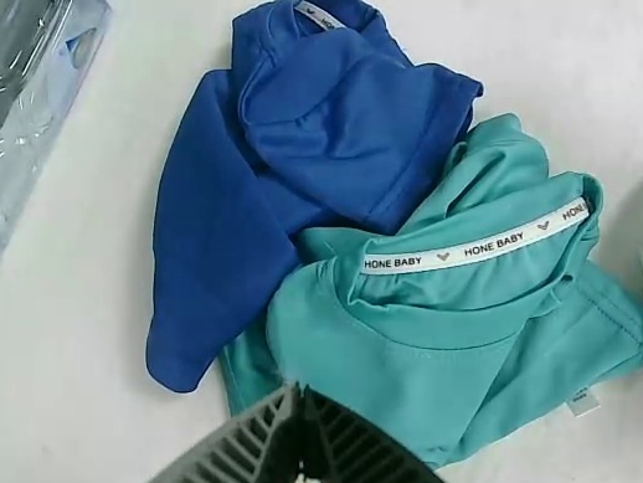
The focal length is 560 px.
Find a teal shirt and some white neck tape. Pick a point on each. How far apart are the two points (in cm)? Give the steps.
Teal shirt: at (449, 356), depth ~ 26.6 cm
White neck tape: at (490, 247), depth ~ 26.3 cm
Gap in the image plane ~ 5.5 cm
Depth gap = 26.6 - 26.3 = 0.3 cm
Distance = sqrt(gap in the image plane**2 + depth gap**2) = sqrt(5.5**2 + 0.3**2) = 5.5 cm
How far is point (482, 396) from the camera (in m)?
0.275
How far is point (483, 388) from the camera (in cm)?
27.4
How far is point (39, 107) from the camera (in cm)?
38.2
